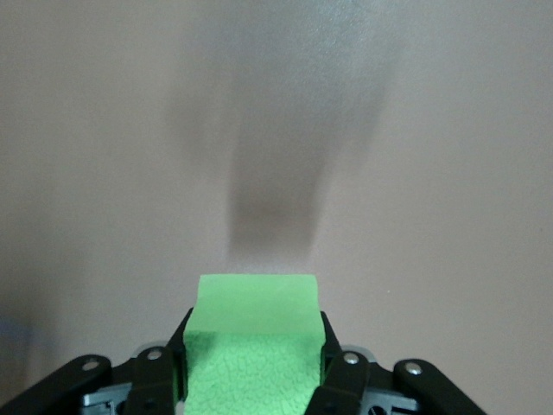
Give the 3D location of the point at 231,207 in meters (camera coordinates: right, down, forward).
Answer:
(-0.036, -0.003, 0.253)

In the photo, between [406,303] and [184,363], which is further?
[406,303]

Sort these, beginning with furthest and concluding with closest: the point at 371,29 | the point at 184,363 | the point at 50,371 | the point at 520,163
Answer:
the point at 50,371, the point at 520,163, the point at 371,29, the point at 184,363

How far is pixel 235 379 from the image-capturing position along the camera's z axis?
4.85 inches

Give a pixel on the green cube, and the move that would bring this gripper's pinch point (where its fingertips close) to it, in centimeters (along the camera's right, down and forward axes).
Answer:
(254, 332), offset (0.1, -1.7, -4.0)

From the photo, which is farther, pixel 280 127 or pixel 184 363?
pixel 280 127

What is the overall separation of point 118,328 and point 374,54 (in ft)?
0.949

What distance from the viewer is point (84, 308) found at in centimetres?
27.1

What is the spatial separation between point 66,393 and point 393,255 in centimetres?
22.5

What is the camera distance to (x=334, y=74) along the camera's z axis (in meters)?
0.233

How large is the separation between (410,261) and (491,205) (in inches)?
2.90

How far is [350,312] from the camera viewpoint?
0.272m

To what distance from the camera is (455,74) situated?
23.3 centimetres

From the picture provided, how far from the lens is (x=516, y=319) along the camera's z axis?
0.902ft

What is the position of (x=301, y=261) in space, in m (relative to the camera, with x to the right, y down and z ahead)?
(0.017, 0.039, 0.263)

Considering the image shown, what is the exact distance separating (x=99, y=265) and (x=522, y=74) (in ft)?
1.126

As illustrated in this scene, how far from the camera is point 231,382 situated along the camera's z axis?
0.404 ft

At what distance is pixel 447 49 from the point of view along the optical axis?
0.229 m
